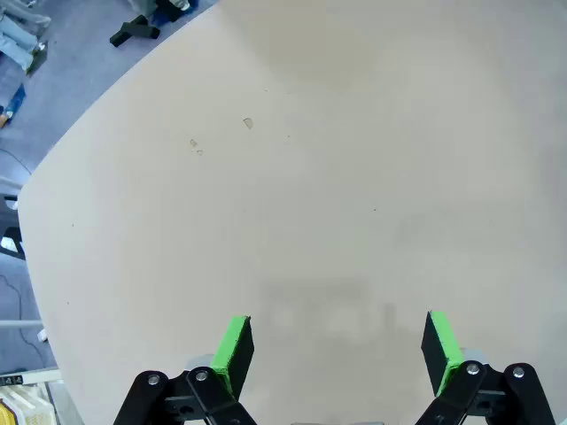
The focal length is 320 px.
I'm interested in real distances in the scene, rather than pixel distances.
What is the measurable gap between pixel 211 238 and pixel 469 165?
22.5 centimetres

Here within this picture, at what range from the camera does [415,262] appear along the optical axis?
224mm

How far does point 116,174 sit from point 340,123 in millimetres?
244

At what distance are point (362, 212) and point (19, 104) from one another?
321.3 centimetres

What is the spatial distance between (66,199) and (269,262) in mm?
285

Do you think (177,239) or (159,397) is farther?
(177,239)

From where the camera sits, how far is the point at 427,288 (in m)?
0.218

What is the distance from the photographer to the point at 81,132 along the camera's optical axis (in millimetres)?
358

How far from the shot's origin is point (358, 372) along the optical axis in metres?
0.221

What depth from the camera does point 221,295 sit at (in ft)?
0.861

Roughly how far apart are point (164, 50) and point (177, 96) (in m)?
0.085

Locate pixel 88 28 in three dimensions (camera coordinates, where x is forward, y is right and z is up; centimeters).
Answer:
(191.4, -156.0, 151.0)

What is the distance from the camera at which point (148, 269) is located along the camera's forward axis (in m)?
0.288

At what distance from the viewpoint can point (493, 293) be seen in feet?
0.661

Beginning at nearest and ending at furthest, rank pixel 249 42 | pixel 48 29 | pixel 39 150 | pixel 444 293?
pixel 444 293
pixel 249 42
pixel 39 150
pixel 48 29

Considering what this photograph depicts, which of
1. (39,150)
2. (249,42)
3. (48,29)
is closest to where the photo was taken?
(249,42)

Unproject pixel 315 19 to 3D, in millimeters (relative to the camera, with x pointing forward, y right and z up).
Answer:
(286, 34, 204)

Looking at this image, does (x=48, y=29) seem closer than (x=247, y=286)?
No

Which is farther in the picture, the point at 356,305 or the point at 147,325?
the point at 147,325

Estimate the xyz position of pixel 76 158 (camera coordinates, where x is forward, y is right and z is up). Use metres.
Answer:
(0.352, -0.267, 0.076)

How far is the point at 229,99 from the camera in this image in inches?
11.60

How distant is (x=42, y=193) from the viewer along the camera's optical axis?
0.365 meters

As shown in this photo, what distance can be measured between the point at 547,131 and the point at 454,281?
16.1cm
